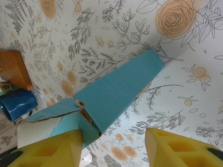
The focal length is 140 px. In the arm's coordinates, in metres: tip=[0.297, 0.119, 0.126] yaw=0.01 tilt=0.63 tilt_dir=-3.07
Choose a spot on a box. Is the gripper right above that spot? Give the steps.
Box: pixel (115, 90)
Going straight down, the gripper lands at: (165, 77)
Offset right in the image: about -0.014 m
Offset up in the image: about 0.020 m, ignoring height (the point only appears below the landing spot because of the viewpoint)
Image right, in the arm's axes = (cos(yaw), sin(yaw)) = (cos(0.01), sin(0.01)) = (1.000, 0.010)
Image up, in the arm's axes = (-sin(yaw), cos(yaw)) = (-0.010, 1.000)
Move = offset right * image right + offset up * image up = -0.014 * (1.000, 0.010) + 0.020 * (-0.010, 1.000) = (-0.014, 0.020) m
New position = tip + move = (0.297, 0.119) + (-0.014, 0.020) = (0.283, 0.139) m
Distance to move = sqrt((-0.014)^2 + 0.020^2) = 0.024 m
Lined up (within 0.02 m)? 0.024 >= 0.02, so no
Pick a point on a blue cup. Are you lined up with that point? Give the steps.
Blue cup: pixel (17, 104)
Going straight down, the gripper lands at: (165, 77)
Offset right in the image: about -0.396 m
Offset up in the image: about -0.166 m
Image right, in the arm's axes = (cos(yaw), sin(yaw)) = (cos(0.01), sin(0.01)) = (1.000, 0.010)
Image up, in the arm's axes = (-sin(yaw), cos(yaw)) = (-0.010, 1.000)
Move = offset right * image right + offset up * image up = -0.396 * (1.000, 0.010) + (-0.166) * (-0.010, 1.000) = (-0.394, -0.170) m
New position = tip + move = (0.297, 0.119) + (-0.394, -0.170) = (-0.097, -0.051) m
Distance to move = sqrt((-0.394)^2 + (-0.170)^2) = 0.429 m
Lined up (within 0.02 m)? 0.429 >= 0.02, so no
